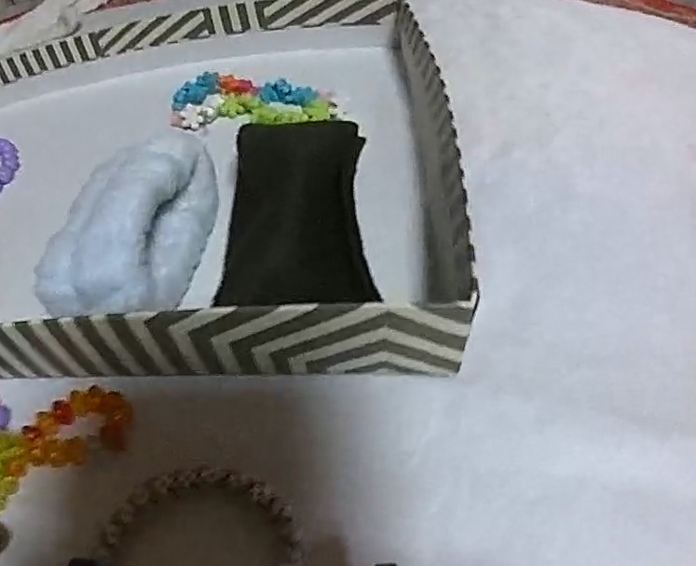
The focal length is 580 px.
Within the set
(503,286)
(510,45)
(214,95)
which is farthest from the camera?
(510,45)

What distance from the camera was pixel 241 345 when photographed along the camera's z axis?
0.165 meters

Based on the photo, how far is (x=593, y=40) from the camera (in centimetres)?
34.5

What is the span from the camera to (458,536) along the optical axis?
145mm

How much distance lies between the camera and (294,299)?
0.550 ft

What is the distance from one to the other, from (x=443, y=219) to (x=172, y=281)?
0.315 feet

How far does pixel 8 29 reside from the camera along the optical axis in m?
0.436

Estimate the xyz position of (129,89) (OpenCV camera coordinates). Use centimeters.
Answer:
(-12.2, -12.2, 31.3)

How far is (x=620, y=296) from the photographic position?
20.0 cm

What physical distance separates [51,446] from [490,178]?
0.666 ft

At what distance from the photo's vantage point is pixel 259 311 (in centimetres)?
15.1

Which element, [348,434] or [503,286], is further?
[503,286]

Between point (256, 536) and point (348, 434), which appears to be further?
point (348, 434)

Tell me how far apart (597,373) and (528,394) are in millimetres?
28

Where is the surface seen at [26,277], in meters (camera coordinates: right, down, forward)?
(-0.136, -0.008, 0.218)

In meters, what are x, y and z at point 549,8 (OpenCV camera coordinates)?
(0.158, -0.212, 0.378)

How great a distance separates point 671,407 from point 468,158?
0.444 feet

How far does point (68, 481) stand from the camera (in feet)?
0.515

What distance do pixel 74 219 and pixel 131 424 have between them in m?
0.079

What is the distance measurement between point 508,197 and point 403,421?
115 millimetres

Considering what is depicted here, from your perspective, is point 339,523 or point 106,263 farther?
point 106,263

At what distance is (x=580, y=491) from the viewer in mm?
153

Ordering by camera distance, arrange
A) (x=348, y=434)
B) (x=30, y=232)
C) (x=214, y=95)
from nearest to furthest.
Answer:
(x=348, y=434), (x=30, y=232), (x=214, y=95)
